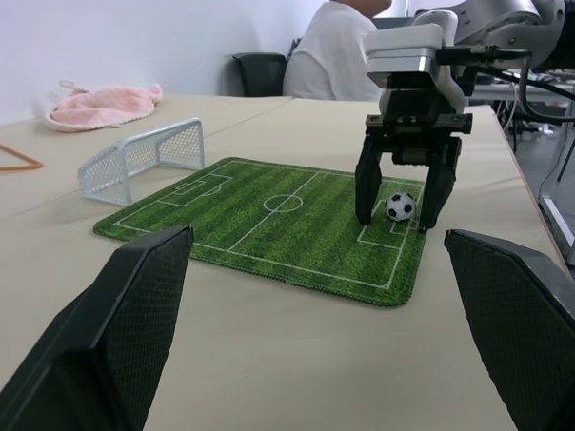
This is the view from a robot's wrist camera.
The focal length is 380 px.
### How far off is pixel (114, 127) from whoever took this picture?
61.8 cm

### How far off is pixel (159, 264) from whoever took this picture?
7.8 cm

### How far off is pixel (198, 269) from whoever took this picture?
23.6 cm

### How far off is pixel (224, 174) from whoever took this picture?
38.6 cm

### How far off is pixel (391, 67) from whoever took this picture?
23.3 cm

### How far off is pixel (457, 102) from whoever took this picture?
27.1 cm

